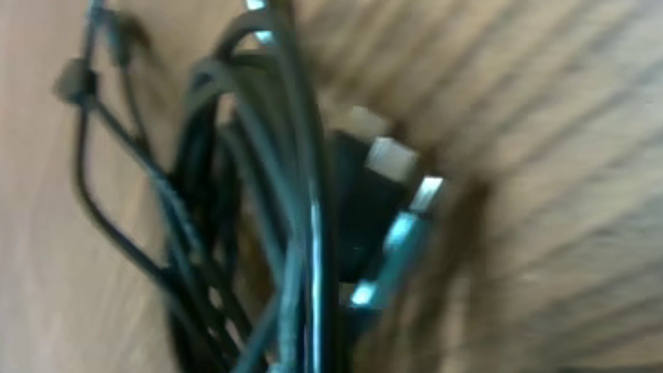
Find the distance between the spot at (439,301) and the camera. (in cm) Tell me briefly. -> 12.8 cm or so.
Camera distance of the spot at (150,135) (cm)? Tell me briefly. -> It's roughly 26.4 cm from the lens.
What depth does the camera see the spot at (44,350) at (cm)? Tell me briefly. -> Roughly 54.8 cm from the viewpoint.
Which is closer: the spot at (589,282), the spot at (157,71)? Tell me briefly. -> The spot at (589,282) is closest.
Distance from camera: which is greater, the spot at (525,135) or the spot at (319,2)? Tell me briefly. -> My answer is the spot at (319,2).
How far is the spot at (319,2) from the spot at (589,282) (cm)? Tell me briefly. -> Estimated: 9.7 cm.
need distance the spot at (525,135) to the spot at (157,71)
(in cm) Tell me briefly. -> roughly 18.2 cm
